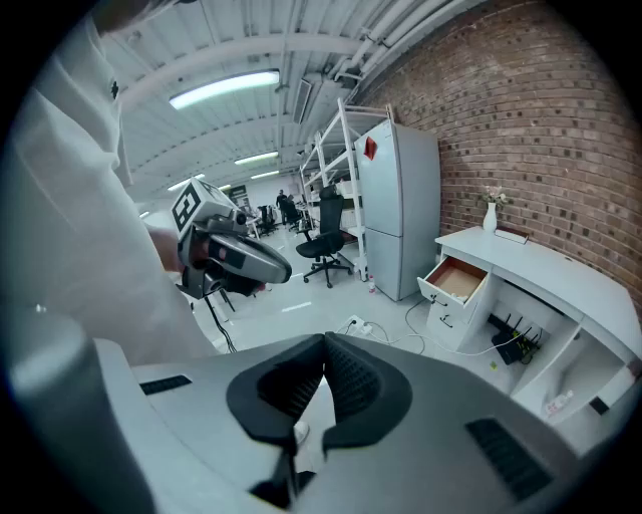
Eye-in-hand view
**Question:** Who is nearer to the camera, the drawer at <456, 279> or point <206, 266>?
**Answer:** Weighing the drawer at <456, 279> against point <206, 266> for camera distance, the nearer is point <206, 266>.

**Question:** Who is nearer to the camera, point <420, 228> or point <318, 255>?
**Answer:** Weighing point <420, 228> against point <318, 255> for camera distance, the nearer is point <420, 228>.

**Question:** Who is nearer to the camera, point <338, 126> or point <185, 204>?
**Answer:** Weighing point <338, 126> against point <185, 204> for camera distance, the nearer is point <185, 204>.

**Question:** Who is nearer to the camera, point <340, 202> or point <260, 316>?
**Answer:** Weighing point <340, 202> against point <260, 316> for camera distance, the nearer is point <260, 316>.

**Question:** I'm wondering how far point <420, 228> is from point <206, 266>.
**Answer:** In the real scene, point <206, 266> and point <420, 228> are separated by 1.52 meters, point to point.

**Question:** What's the as-the-crow-flies distance from point <318, 255> to the drawer at <456, 279>?
**Answer:** In the real scene, point <318, 255> and the drawer at <456, 279> are separated by 1.41 meters, point to point.

